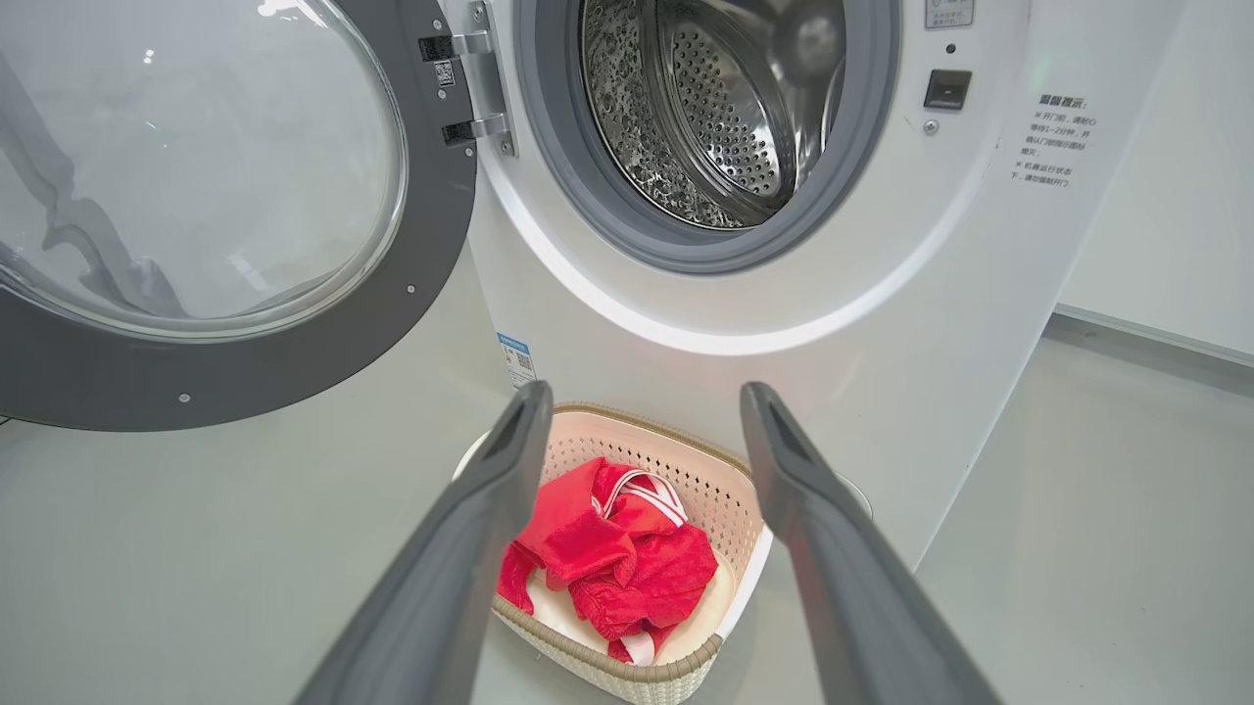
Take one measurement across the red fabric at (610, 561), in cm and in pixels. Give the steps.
Physical size ≈ 15.3 cm
Opposite edges: (580, 617), (654, 481)
Size in the image = √((654 − 580)² + (617 − 481)²) = 155 px
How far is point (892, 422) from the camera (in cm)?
38.2
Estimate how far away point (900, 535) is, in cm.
44.0
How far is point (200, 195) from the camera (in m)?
0.32
